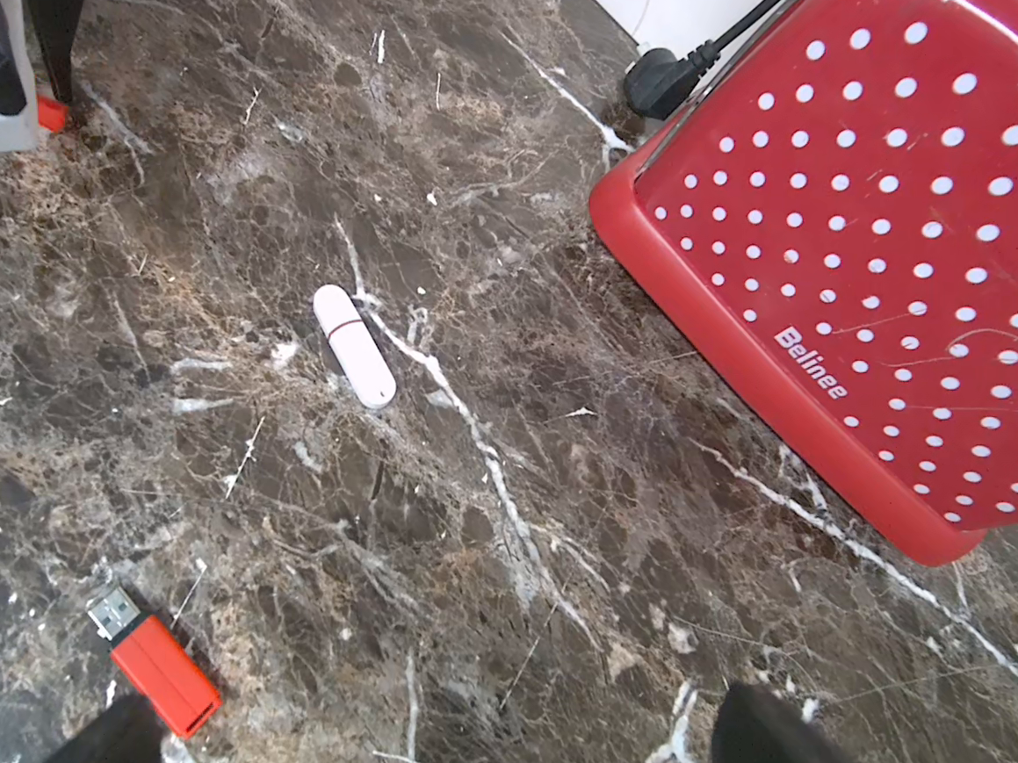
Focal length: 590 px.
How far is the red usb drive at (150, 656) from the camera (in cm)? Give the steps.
Actual span ≈ 5.5 cm
Edge pixels: (100, 596), (204, 722)
Apparent span = √((204 − 100)² + (722 − 596)²) = 163 px
Distance = focal length × actual span / apparent span = 590 × 5.5 / 163 = 19.9 cm
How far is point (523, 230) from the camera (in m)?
0.341
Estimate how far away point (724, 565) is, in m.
0.302
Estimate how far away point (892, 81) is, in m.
0.221
